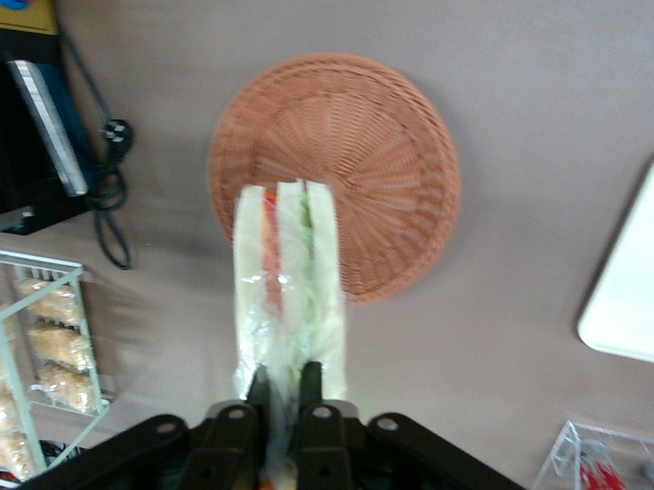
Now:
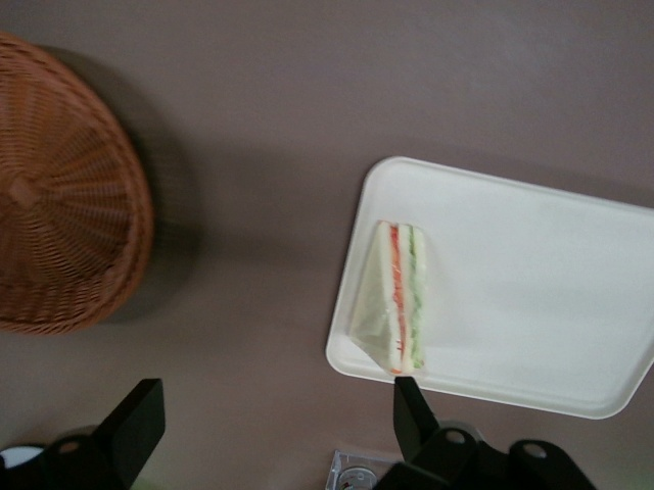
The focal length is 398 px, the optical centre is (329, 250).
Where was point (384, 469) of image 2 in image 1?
[617, 442]
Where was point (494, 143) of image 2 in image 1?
out of view
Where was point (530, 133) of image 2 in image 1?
out of view
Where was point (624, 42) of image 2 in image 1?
out of view
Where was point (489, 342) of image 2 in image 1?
out of view
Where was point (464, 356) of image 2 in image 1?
out of view
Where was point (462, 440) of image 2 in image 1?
on the gripper
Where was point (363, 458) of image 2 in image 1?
[594, 431]
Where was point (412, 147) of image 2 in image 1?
out of view
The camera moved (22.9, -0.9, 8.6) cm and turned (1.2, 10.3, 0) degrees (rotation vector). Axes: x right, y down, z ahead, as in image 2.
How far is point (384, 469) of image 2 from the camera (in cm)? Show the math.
Match in image 1: (617, 442)
Lens distortion: small
Without the rotation = (617, 442) rotated by (-1.2, -10.3, 0) degrees = (522, 432)
Disparity in x = 522 − 384 = 138 px
Pixels from centre = 522 − 329 = 193 px
Depth = (focal length × move right − pixels from centre × move ahead) / disparity = (398 × 22.9 − 193 × 8.6) / 138 = (9114.2 − 1659.8) / 138 = 7454.4 / 138 = 54.0 cm
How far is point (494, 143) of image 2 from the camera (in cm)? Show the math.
Match in image 1: out of view, so can't triangulate
Estimated depth ≈ 38.0 cm
